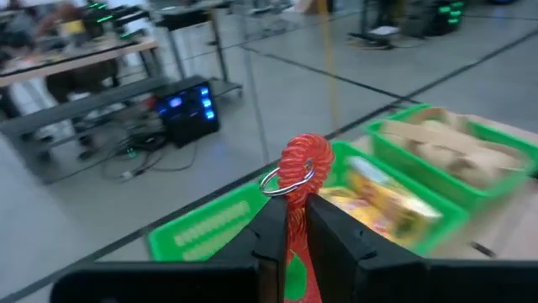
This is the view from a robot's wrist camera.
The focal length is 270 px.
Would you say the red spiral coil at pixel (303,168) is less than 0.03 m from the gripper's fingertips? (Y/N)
Y

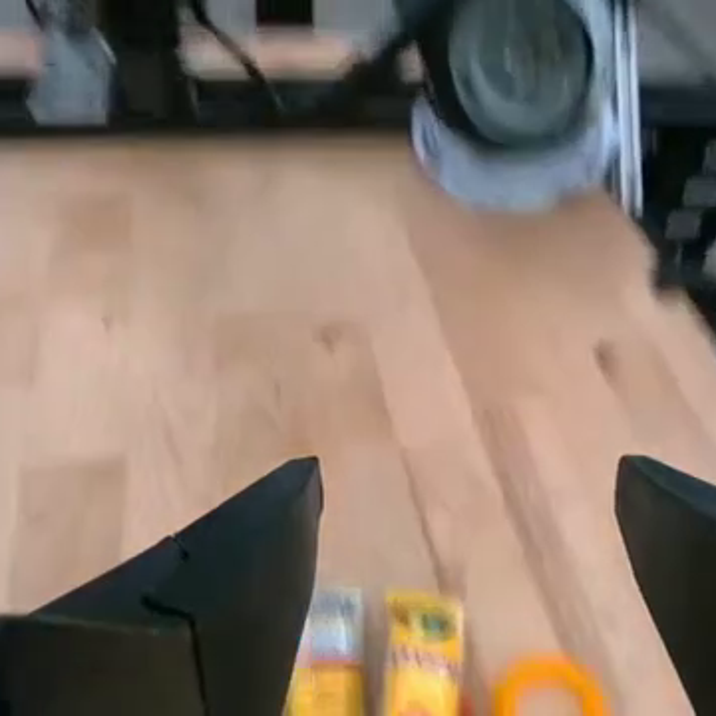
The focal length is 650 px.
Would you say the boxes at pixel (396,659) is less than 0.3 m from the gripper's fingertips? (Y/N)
Y

